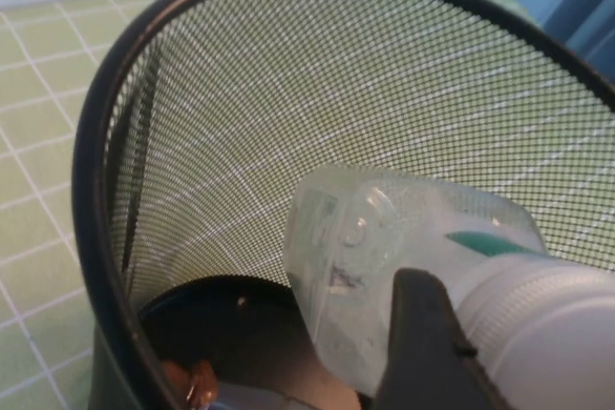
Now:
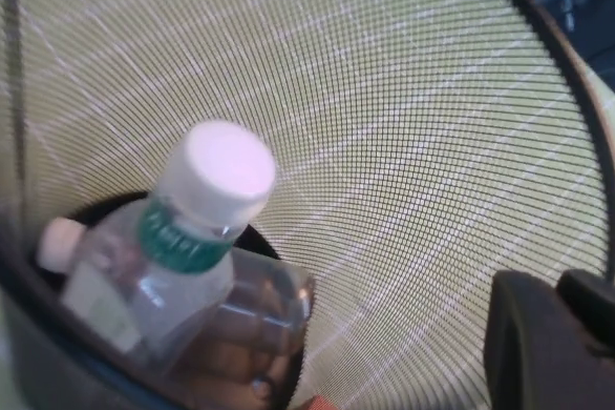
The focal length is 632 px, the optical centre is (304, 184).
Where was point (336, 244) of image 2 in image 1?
hidden
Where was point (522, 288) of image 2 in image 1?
on the gripper
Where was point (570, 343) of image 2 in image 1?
on the gripper
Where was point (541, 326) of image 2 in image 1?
on the gripper
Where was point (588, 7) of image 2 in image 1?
out of view
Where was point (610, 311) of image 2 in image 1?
on the gripper
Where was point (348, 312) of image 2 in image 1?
out of view
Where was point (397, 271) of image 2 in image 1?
hidden
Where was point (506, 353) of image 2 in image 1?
on the gripper
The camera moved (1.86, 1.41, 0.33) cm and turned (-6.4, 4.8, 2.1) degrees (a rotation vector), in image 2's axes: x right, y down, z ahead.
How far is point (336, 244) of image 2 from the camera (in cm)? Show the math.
Match in image 1: hidden, so can't triangulate
Depth by eye ≈ 47.1 cm
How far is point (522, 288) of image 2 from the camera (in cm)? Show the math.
Match in image 1: it moves with the camera, so can't triangulate
Depth by eye ≈ 10.2 cm
